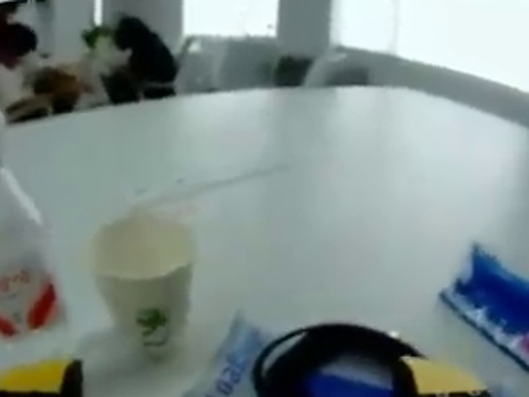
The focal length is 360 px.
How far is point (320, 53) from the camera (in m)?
2.712
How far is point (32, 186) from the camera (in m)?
0.465
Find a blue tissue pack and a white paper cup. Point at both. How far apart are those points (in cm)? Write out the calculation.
Blue tissue pack: pixel (519, 315), depth ≈ 23.9 cm
White paper cup: pixel (144, 250), depth ≈ 22.5 cm
Offset in the image plane ≈ 32.2 cm
Depth offset = 23.9 − 22.5 = 1.4 cm
Distance = √(offset in the image plane² + depth offset²) = √(32.2² + 1.4²) = 32.2 cm
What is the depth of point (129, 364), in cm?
22.3
